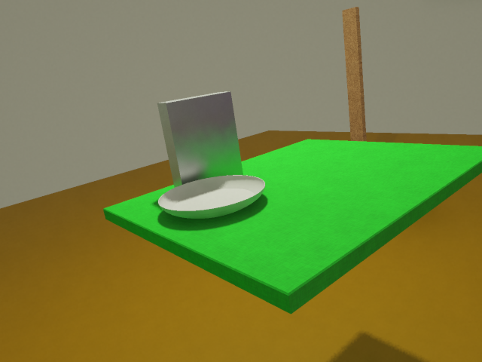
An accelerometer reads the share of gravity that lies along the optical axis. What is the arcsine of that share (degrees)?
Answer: 16
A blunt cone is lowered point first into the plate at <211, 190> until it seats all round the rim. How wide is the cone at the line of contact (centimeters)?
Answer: 22.8
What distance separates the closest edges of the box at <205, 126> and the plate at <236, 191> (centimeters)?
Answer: 2.9
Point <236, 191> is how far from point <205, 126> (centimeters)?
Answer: 18.9
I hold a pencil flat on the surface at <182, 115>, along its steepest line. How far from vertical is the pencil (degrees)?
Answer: 0
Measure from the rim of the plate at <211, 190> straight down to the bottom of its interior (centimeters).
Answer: 2.5
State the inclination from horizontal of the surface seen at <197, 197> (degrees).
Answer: 1
